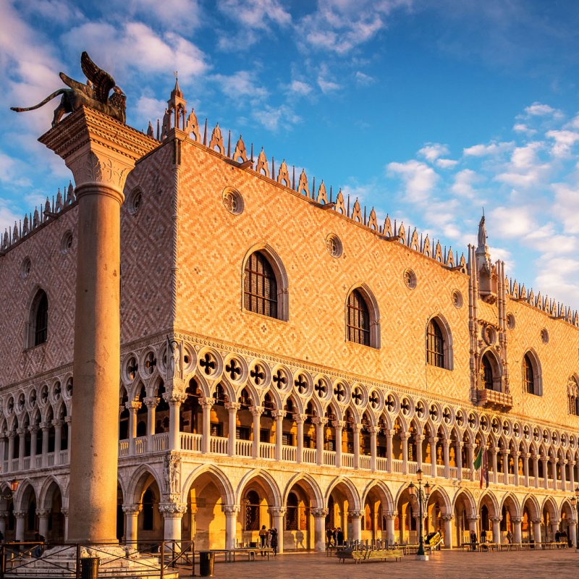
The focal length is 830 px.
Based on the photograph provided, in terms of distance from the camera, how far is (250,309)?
909 inches

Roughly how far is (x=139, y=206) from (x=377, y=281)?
8808 millimetres

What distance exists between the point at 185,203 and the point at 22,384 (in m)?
9.15

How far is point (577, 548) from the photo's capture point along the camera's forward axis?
2830 cm

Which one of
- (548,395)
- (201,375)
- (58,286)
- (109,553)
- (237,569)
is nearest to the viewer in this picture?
(109,553)

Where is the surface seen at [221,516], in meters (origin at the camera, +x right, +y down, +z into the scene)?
(-1.96, 6.49, 23.80)

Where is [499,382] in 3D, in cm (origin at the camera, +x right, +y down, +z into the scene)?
(839, 371, 3322)

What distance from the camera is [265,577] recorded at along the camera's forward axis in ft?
43.4

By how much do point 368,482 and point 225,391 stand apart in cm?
655

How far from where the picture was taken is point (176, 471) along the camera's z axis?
1964cm

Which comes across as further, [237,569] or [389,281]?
[389,281]

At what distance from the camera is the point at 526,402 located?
114 ft

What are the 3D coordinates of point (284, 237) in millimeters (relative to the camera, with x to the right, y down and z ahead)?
(-159, -1533, 24312)

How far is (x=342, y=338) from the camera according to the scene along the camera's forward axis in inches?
1013

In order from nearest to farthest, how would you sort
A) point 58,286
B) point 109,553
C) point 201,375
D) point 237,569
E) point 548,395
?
1. point 109,553
2. point 237,569
3. point 201,375
4. point 58,286
5. point 548,395

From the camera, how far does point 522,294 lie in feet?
119

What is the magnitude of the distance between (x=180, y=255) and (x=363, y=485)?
9.48 m

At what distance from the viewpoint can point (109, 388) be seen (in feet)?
37.6

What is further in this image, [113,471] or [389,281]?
[389,281]

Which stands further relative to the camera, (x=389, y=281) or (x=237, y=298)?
(x=389, y=281)

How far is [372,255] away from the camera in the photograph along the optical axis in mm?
27688

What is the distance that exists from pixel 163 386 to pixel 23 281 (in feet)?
27.1

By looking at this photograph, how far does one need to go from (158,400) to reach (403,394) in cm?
985
